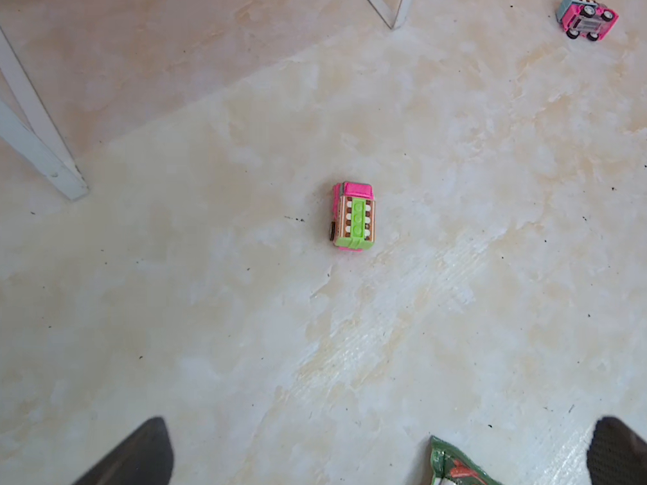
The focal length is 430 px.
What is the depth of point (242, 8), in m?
0.372
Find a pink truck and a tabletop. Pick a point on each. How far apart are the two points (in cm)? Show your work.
Pink truck: at (586, 16), depth ≈ 42.4 cm
Tabletop: at (511, 214), depth ≈ 35.2 cm
Gap in the image plane ≈ 20.2 cm
Depth gap = 42.4 - 35.2 = 7.2 cm
Total distance = √(gap in the image plane² + depth gap²) = √(20.2² + 7.2²) = 21.4 cm
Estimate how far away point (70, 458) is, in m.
0.236
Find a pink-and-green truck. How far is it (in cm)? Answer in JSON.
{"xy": [353, 214], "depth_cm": 28.8}
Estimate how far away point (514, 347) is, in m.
0.311
